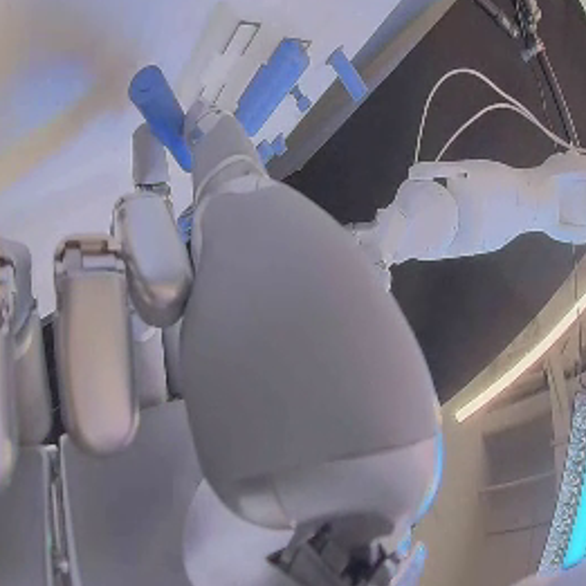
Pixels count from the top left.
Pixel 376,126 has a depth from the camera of 28 inches.
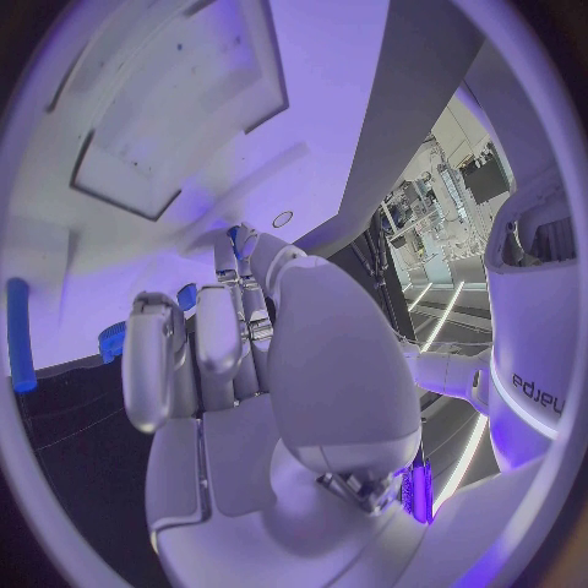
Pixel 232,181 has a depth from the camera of 3 inches.
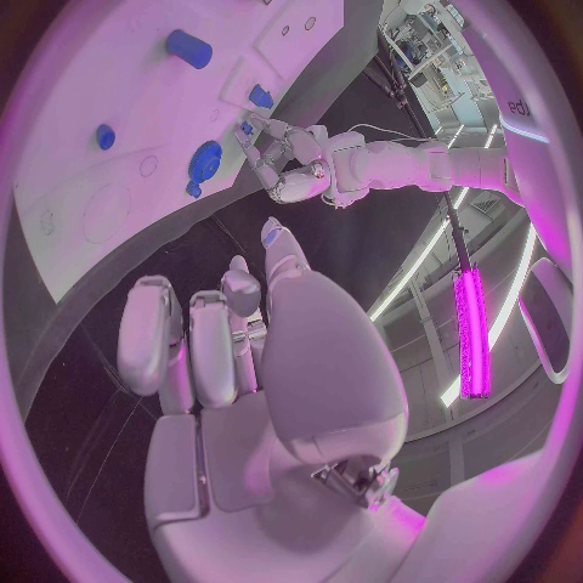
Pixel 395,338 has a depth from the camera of 93 inches.
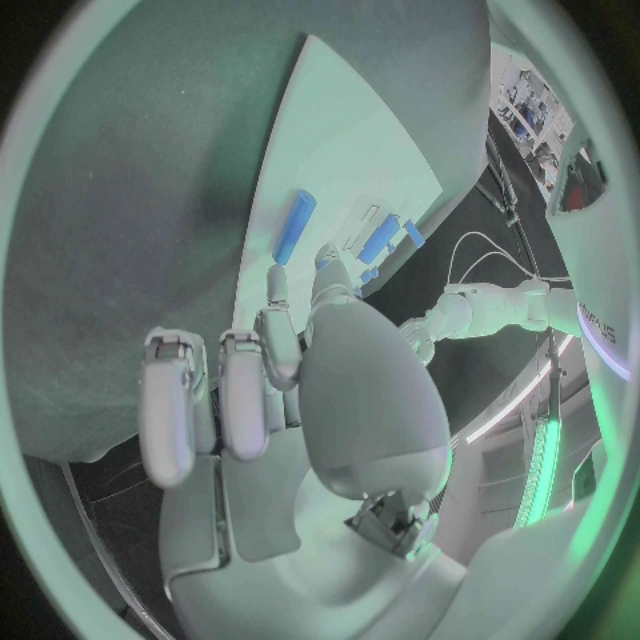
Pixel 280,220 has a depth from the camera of 5 inches.
